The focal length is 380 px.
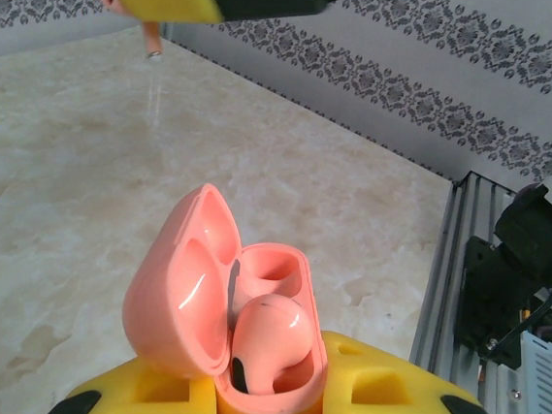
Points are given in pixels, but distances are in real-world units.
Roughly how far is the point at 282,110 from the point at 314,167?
16.9cm

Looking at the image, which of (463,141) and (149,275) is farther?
(463,141)

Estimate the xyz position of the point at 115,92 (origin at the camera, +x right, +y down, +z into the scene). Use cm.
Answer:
(-25.1, -18.0, 59.3)

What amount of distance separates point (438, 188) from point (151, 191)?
46.4cm

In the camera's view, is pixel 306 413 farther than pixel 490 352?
No

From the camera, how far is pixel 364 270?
45.3cm

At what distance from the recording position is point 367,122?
2.533 feet

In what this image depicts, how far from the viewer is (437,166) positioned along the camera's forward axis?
29.54 inches

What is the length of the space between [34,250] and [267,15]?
339mm

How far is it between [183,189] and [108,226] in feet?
0.350

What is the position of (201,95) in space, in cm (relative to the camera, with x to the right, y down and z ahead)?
(-12.9, -19.3, 66.1)

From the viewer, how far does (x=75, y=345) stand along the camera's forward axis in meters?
0.299

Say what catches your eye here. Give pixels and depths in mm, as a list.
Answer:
- empty well (275, 268): 108 mm
- salmon case (192, 288): 70 mm

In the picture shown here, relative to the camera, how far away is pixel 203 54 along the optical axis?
86.7 centimetres

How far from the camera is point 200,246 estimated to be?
0.080 m

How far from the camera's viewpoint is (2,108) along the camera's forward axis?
490 mm

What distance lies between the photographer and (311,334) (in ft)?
0.235

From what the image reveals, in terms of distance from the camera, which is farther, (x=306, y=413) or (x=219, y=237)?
(x=219, y=237)
